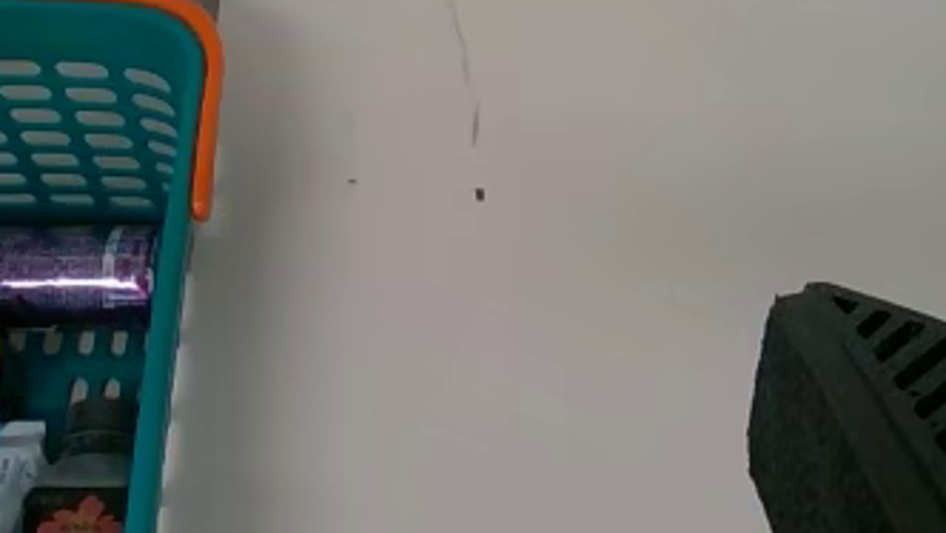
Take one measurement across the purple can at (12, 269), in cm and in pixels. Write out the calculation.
True size ≈ 5.0 cm
Opposite edges: (12, 229), (12, 323)
Size in the image = 323 - 229 = 94 px
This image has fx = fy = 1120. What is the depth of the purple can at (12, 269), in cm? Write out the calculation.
Depth = focal length · true size / size in the image = 1120 · 5.0 / 94 = 59.6 cm
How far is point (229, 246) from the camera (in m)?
0.495
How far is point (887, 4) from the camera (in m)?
0.561
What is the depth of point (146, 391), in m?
0.392
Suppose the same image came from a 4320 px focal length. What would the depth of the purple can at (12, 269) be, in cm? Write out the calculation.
Depth = focal length · true size / size in the image = 4320 · 5.0 / 94 = 229.8 cm
